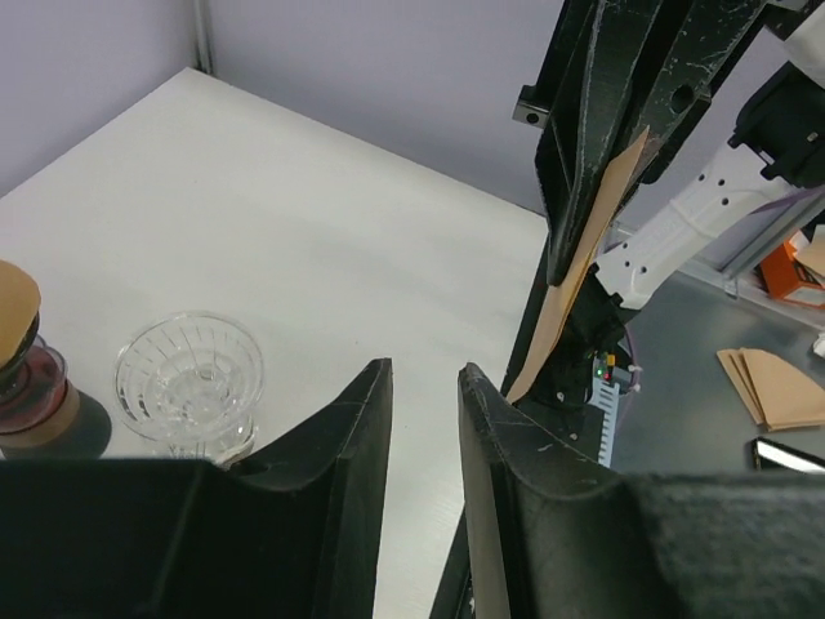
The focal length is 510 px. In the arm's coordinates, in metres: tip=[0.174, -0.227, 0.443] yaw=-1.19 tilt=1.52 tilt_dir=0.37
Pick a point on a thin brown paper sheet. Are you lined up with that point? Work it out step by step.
Thin brown paper sheet: at (616, 177)
Spot straight below the gripper: (347, 592)
Offset right in the picture ≈ 0.071 m
Offset up in the picture ≈ 0.080 m
Picture right, in the arm's axes = (cos(yaw), sin(yaw)) = (cos(-1.19), sin(-1.19)) = (0.372, -0.928)
Picture up, in the arm's axes = (-sin(yaw), cos(yaw)) = (0.928, 0.372)
Move = offset right * picture right + offset up * picture up = 0.071 * (0.372, -0.928) + 0.080 * (0.928, 0.372) = (0.101, -0.036) m
New position = tip + move = (0.174, -0.227) + (0.101, -0.036) = (0.275, -0.263) m
Distance to move = sqrt(0.101^2 + (-0.036)^2) = 0.107 m
Lined up (within 0.02 m)? 0.107 >= 0.02, so no
